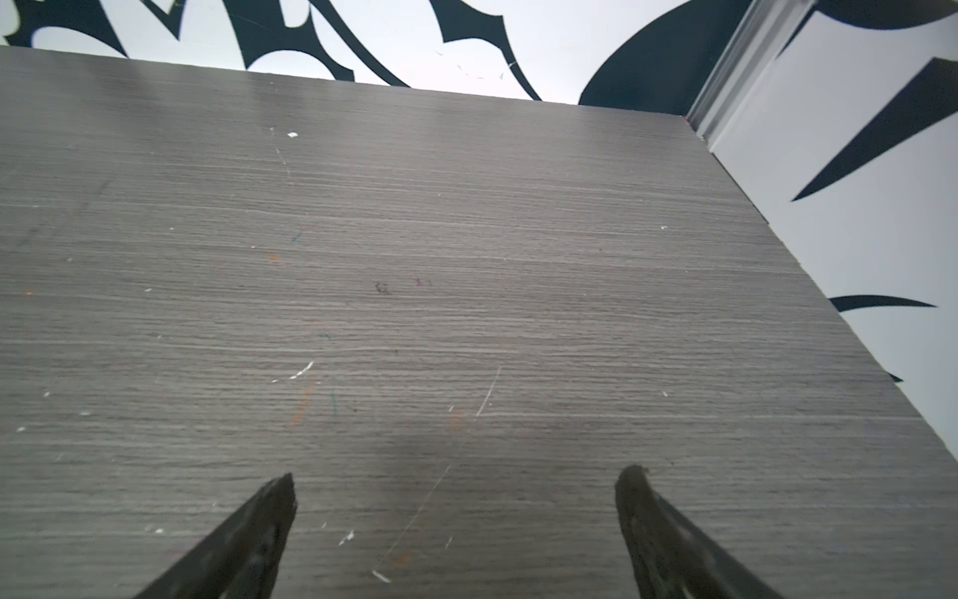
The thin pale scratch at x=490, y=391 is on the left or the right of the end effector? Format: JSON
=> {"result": "right"}
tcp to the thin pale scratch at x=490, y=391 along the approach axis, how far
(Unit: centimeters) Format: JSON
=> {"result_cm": 7.1}
